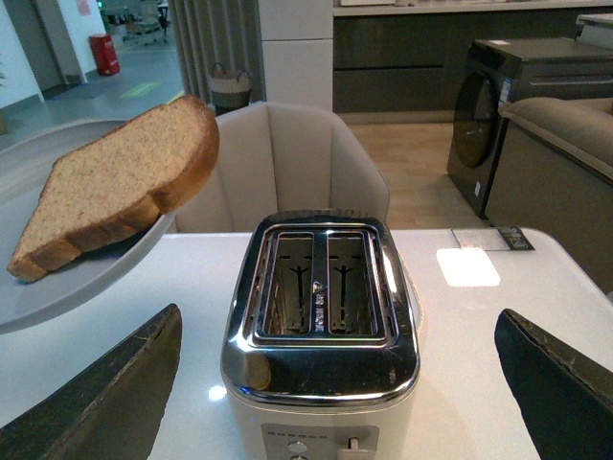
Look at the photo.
how far forward must the claw go to be level with the bread
[centimetres] Answer: 14.6 centimeters.
if the hand moves 7.6 centimeters straight ahead, does it still fall short of the plate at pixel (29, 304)
Return a boolean. Answer: True
how much left or right till im lined up with the bread
[centimetres] Answer: 13.6 centimeters to the left.
The plate left of the gripper? Return a boolean. Answer: True
